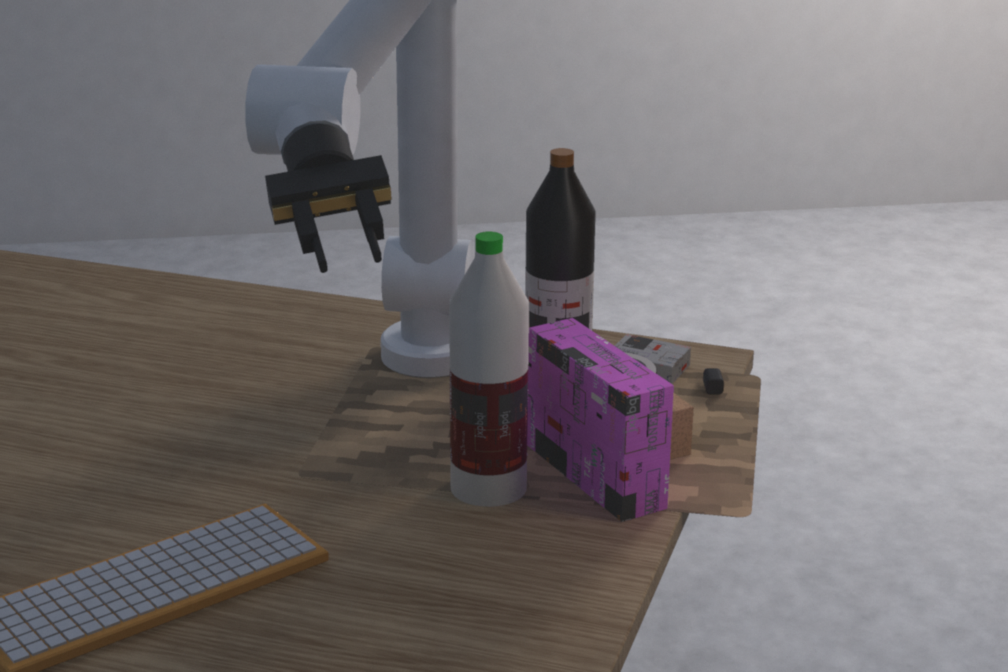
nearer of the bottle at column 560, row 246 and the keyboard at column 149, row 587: The keyboard
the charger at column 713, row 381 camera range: 7 feet
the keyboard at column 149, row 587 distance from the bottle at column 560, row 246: 2 feet
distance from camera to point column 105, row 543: 6 feet
